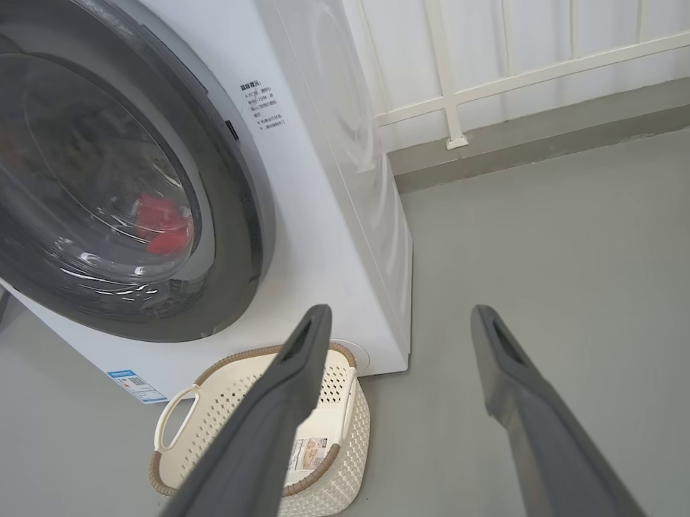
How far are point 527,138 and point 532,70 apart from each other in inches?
8.92

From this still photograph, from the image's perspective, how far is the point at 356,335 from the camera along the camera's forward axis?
56.7 cm

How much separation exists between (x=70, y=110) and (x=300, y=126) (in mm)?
317

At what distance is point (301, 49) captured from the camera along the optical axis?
0.424 metres

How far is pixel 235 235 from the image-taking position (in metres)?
0.425

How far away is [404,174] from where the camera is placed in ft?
4.088

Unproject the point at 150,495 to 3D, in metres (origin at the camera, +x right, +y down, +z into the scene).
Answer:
(-0.347, 0.423, 0.626)

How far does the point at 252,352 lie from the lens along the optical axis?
2.037ft

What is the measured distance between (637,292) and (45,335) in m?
1.829

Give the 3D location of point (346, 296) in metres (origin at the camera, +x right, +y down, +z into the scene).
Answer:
(0.001, 0.058, 0.522)

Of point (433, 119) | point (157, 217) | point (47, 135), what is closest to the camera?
point (47, 135)

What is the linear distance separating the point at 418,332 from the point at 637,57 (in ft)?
3.757

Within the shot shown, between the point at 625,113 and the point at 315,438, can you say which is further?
the point at 625,113

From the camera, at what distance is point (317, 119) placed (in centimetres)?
43.1

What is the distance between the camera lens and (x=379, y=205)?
2.120ft

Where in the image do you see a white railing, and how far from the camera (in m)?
(448, 94), 1.205 m

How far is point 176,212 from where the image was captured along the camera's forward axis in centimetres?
62.6

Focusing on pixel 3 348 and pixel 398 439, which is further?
pixel 3 348
